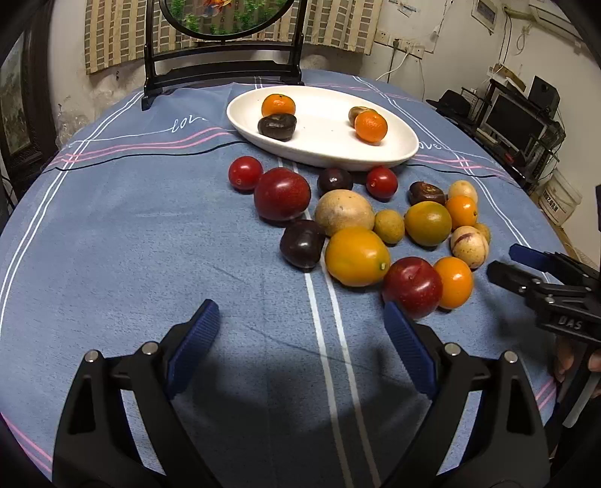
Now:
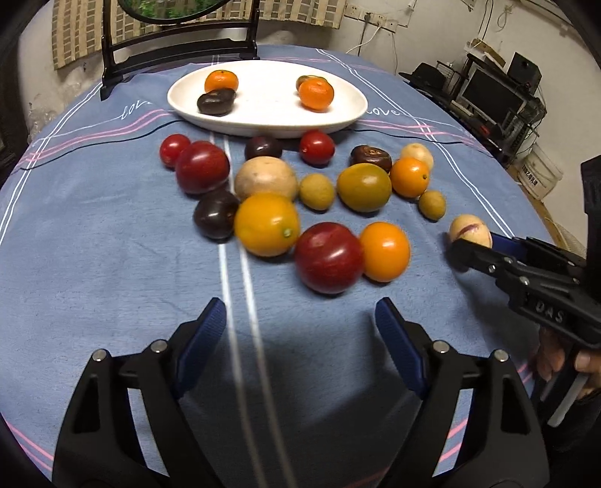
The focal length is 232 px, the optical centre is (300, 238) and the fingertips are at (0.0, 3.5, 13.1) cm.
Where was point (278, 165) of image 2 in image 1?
[360, 200]
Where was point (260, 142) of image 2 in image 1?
[334, 174]
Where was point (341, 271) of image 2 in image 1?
[429, 301]
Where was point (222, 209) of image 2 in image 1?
[313, 239]
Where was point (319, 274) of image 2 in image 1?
[410, 304]
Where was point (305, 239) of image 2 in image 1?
[395, 272]
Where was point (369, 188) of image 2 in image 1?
[435, 225]
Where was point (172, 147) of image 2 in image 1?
[244, 169]
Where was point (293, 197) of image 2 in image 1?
[372, 230]
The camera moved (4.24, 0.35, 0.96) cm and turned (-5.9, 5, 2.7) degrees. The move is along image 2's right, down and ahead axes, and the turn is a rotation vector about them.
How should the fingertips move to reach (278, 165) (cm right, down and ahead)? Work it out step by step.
In image 1: (360, 200)
Lens distortion: small
Without the rotation = (360, 200) rotated by (5.9, -5, -2.7) degrees = (338, 174)
Parallax in x = 338 - 278 = 60 px
Pixels from centre = 338 - 300 = 38 px
Depth = (focal length * move right - pixels from centre * move ahead) / parallax = (232 * 4.24 - 38 * 0.96) / 60 = (983.68 - 36.48) / 60 = 947.2 / 60 = 15.8 cm
Right of the camera = (x - centre x) * depth / focal length = (278 - 300) * 15.8 / 232 = -1.5 cm
Down from the camera = (y - centre y) * depth / focal length = (165 - 238) * 15.8 / 232 = -5.0 cm
Offset = (right, down, depth) - fingertips = (-1.5, -5.0, 15.8) - (0.0, 3.5, 13.1) = (-1.5, -8.5, 2.7) cm
If I closed now, would that point be between the fingertips? no
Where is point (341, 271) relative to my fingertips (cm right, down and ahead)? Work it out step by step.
In image 1: (429, 301)
Lens distortion: too large to triangulate
Depth by eye: about 11.1 cm
Right of the camera = (x - centre x) * depth / focal length = (341 - 300) * 11.1 / 232 = 2.0 cm
Down from the camera = (y - centre y) * depth / focal length = (271 - 238) * 11.1 / 232 = 1.6 cm
Offset = (right, down, depth) - fingertips = (2.0, 1.6, 11.1) - (0.0, 3.5, 13.1) = (2.0, -1.9, -2.0) cm
If I closed now, would that point be between the fingertips? no
